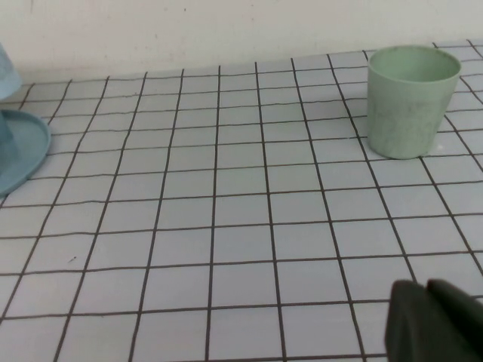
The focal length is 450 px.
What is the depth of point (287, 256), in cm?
33.1
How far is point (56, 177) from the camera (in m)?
0.410
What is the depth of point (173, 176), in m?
0.406
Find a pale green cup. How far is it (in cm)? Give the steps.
Pixel: (412, 102)
Edges: (411, 159), (415, 45)
Size in pixels = √((415 − 411)² + (159 − 45)²) = 114 px
True size ≈ 10.0 cm
Depth = focal length × true size ÷ size in pixels = 450 × 10.0 ÷ 114 = 39.5 cm
